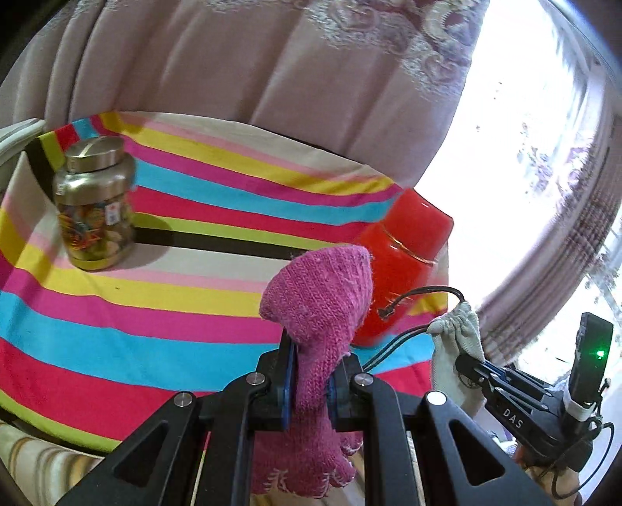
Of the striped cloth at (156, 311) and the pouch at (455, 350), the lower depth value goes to the pouch.
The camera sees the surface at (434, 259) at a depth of 29.3cm.
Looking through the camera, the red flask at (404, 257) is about 28.1cm away.
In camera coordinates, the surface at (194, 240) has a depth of 39.4cm.
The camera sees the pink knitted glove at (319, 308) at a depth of 9.4cm.
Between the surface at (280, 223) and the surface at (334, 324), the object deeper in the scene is the surface at (280, 223).
